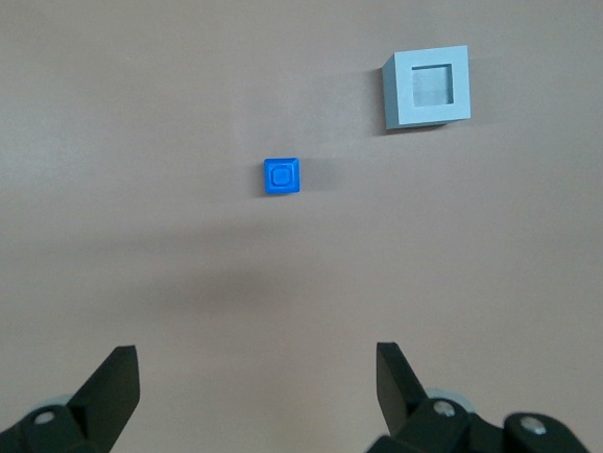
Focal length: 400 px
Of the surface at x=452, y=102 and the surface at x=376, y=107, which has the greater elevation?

The surface at x=452, y=102 is higher.

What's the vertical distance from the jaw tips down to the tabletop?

I'd estimate 45.3 cm.

